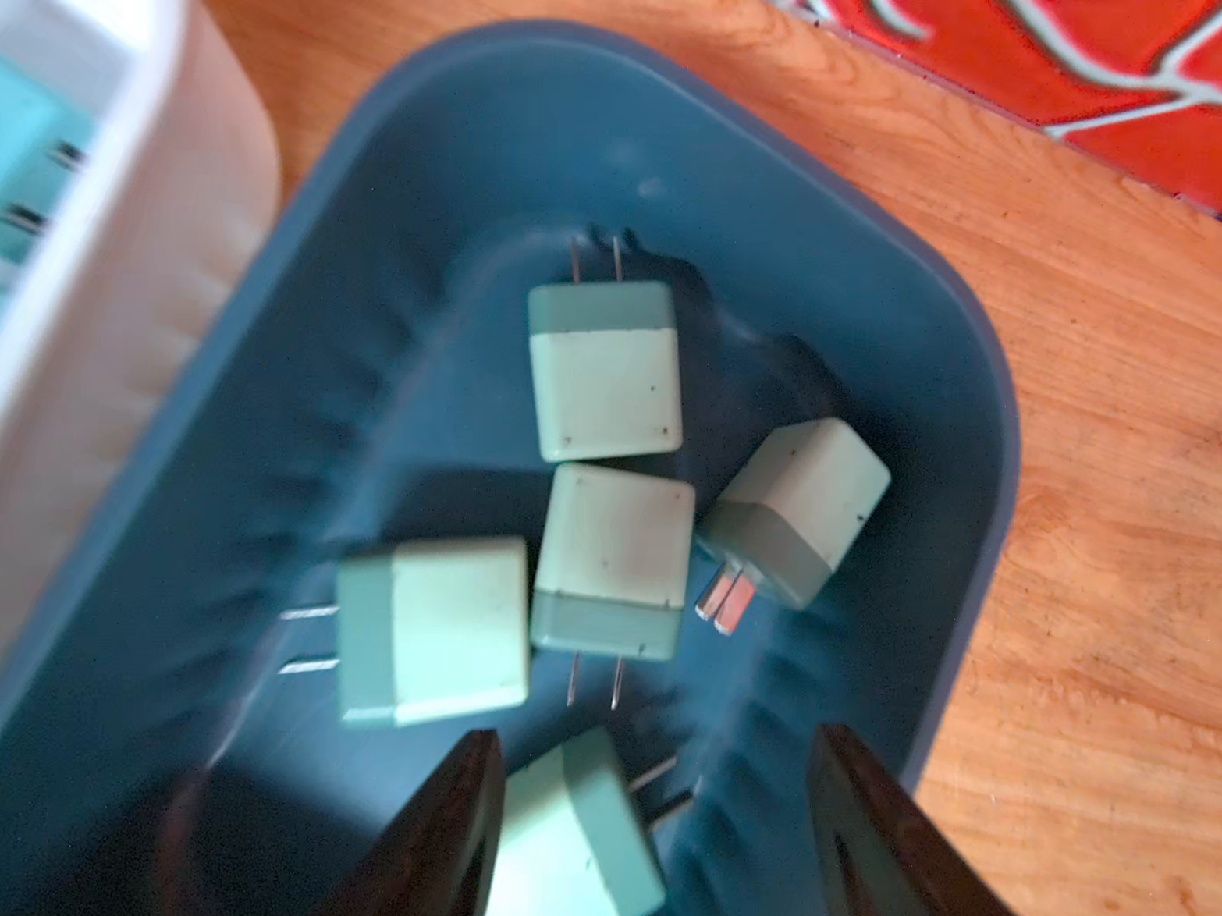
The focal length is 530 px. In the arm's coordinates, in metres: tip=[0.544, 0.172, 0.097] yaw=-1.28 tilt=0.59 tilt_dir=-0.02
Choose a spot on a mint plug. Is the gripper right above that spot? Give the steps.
Mint plug: at (572, 828)
Where the gripper would land: (611, 651)
Error right in the image ≈ -0.013 m
Error up in the image ≈ -0.035 m
Image right, in the arm's axes = (cos(yaw), sin(yaw)) = (cos(-1.28), sin(-1.28)) = (0.287, -0.958)
Image up, in the arm's axes = (-sin(yaw), cos(yaw)) = (0.958, 0.287)
Move = error right * image right + error up * image up = -0.013 * (0.287, -0.958) + (-0.035) * (0.958, 0.287) = (-0.037, 0.002) m
Target = tip + move = (0.544, 0.172) + (-0.037, 0.002) = (0.507, 0.174) m
Distance to move = sqrt((-0.037)^2 + 0.002^2) = 0.037 m
Lined up (within 0.02 m)? 0.037 >= 0.02, so no
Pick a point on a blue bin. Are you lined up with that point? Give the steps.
Blue bin: at (970, 388)
Where the gripper would land: (611, 651)
Error right in the image ≈ 0.082 m
Error up in the image ≈ 0.071 m
Image right, in the arm's axes = (cos(yaw), sin(yaw)) = (cos(-1.28), sin(-1.28)) = (0.287, -0.958)
Image up, in the arm's axes = (-sin(yaw), cos(yaw)) = (0.958, 0.287)
Move = error right * image right + error up * image up = 0.082 * (0.287, -0.958) + 0.071 * (0.958, 0.287) = (0.092, -0.058) m
Target = tip + move = (0.544, 0.172) + (0.092, -0.058) = (0.636, 0.114) m
Distance to move = sqrt(0.092^2 + (-0.058)^2) = 0.109 m
Lined up (within 0.02 m)? 0.109 >= 0.02, so no
